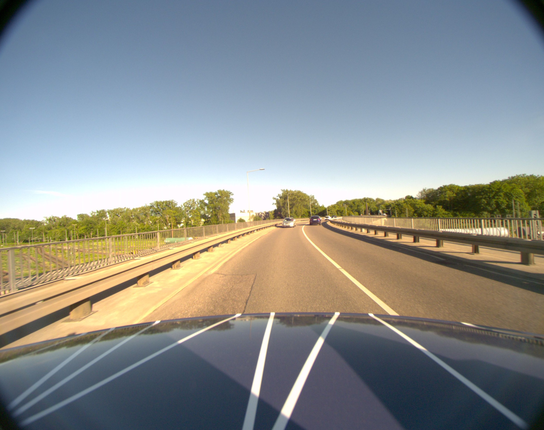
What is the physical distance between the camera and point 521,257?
4.84 meters

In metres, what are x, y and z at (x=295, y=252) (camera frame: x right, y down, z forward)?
(1.03, 1.59, 8.63)

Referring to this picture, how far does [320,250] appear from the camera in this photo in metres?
8.86

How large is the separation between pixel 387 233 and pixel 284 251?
620 cm

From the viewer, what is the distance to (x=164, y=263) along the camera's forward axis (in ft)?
15.1

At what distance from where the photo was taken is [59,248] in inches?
195

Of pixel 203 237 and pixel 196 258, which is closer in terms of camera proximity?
pixel 196 258

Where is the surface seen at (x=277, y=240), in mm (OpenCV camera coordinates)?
(314, 1588, 13037)

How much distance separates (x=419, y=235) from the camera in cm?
825

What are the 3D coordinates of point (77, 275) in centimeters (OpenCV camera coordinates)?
(-550, 166, 539)

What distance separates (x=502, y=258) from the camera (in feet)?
19.1

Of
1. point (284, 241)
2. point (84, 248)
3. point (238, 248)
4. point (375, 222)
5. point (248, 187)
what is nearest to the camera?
point (84, 248)

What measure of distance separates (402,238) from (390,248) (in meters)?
2.46

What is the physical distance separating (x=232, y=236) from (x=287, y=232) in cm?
957

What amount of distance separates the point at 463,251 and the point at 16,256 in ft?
42.1

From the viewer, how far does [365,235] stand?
13810 millimetres

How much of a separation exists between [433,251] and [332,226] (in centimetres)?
1804

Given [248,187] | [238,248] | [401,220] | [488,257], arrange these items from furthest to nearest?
1. [248,187]
2. [401,220]
3. [238,248]
4. [488,257]

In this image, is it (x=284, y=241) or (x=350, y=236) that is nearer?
(x=284, y=241)

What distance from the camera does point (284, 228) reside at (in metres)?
26.2

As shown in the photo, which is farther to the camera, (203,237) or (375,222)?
(375,222)

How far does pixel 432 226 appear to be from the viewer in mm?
11317

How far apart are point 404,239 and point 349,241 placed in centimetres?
281
